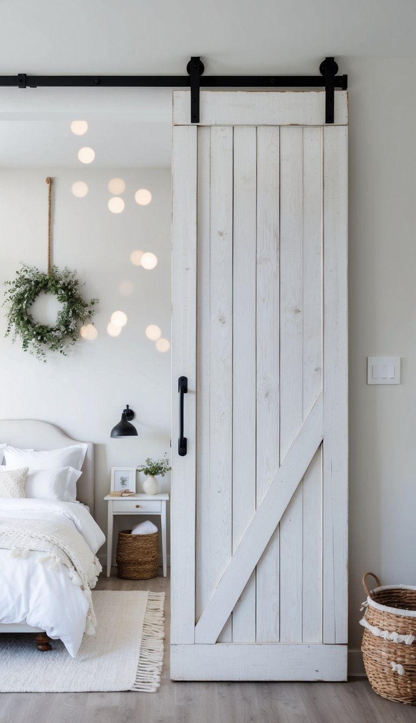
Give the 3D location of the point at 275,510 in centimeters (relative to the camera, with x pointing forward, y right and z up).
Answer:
(251, 28, -61)

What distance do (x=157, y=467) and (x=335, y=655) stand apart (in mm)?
2084

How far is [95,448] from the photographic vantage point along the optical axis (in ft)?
14.7

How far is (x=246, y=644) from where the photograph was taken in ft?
8.17

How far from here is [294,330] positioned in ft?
8.36

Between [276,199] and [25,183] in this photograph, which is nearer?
[276,199]

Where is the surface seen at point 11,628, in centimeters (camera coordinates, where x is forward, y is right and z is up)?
(281, -91, -123)

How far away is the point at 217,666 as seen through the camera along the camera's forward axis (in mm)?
2484

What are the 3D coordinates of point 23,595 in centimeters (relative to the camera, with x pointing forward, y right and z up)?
(276, -83, -106)

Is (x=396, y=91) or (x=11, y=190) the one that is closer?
(x=396, y=91)

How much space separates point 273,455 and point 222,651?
82cm

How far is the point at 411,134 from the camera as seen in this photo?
265cm

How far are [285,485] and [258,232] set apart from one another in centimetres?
106

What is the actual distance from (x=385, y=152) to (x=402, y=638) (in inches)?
77.4

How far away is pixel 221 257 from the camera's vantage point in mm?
2549

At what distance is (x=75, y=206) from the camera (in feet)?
14.9

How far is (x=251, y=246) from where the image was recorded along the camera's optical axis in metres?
2.55

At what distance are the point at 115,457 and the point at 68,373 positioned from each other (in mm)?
707

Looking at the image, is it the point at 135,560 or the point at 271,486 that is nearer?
the point at 271,486

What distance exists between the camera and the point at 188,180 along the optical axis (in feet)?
8.30

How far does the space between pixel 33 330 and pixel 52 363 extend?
0.93 ft
